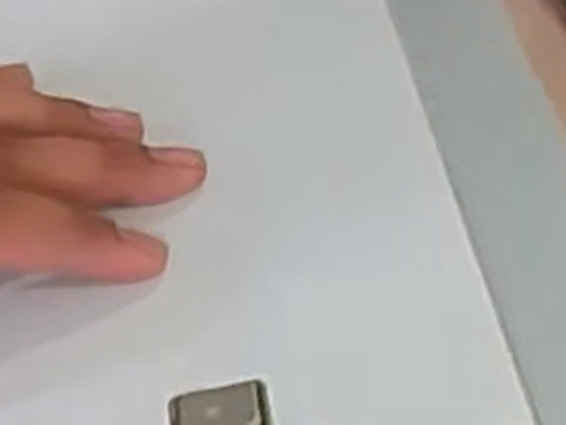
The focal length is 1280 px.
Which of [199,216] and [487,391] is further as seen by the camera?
[199,216]

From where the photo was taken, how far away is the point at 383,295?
0.319 m

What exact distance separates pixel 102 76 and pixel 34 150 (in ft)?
0.195

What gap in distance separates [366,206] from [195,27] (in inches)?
3.78

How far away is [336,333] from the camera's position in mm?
314

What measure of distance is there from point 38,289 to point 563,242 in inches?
5.34

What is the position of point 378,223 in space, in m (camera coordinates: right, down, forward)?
(0.025, 0.003, 0.335)

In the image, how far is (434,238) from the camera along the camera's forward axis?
1.073 feet

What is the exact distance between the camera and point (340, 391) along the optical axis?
0.988ft

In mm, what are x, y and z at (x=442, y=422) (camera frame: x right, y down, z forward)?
(36, 48, 291)

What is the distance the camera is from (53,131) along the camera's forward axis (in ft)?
1.140

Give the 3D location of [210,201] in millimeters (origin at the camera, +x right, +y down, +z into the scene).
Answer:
(-19, -3, 351)

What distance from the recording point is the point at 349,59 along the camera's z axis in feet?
1.243

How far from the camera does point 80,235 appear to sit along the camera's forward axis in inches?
12.52

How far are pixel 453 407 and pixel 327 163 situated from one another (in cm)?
8.7

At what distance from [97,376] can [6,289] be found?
1.53 inches

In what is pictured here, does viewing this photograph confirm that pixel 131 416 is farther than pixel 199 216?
No

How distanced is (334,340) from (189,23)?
134mm

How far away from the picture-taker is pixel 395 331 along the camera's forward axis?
0.311 meters

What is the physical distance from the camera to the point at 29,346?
1.061ft
